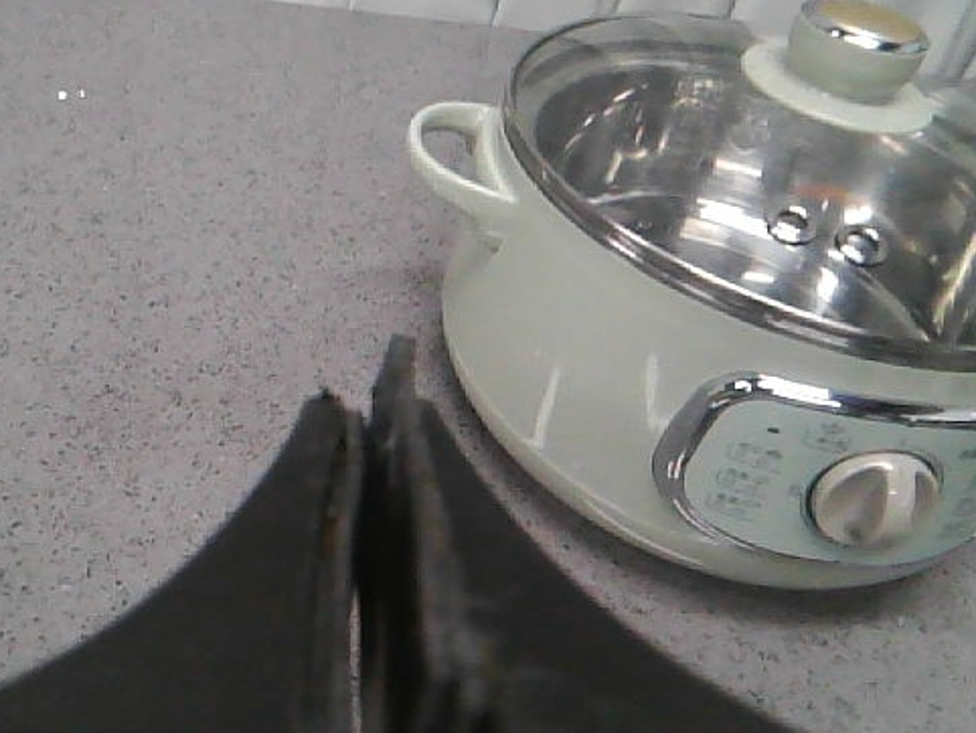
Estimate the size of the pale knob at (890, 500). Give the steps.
True size ~ 3.9 cm
Edge pixels: (810, 500), (936, 500)
Size in pixels = 936 - 810 = 126 px
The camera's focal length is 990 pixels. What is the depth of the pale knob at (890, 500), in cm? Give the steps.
Distance from the camera = focal length * true size / size in pixels = 990 * 3.9 / 126 = 30.6 cm
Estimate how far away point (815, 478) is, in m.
0.317
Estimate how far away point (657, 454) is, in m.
0.338
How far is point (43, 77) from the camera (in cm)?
62.2
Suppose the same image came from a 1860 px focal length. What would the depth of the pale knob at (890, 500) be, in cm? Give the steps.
Distance from the camera = focal length * true size / size in pixels = 1860 * 3.9 / 126 = 57.6 cm
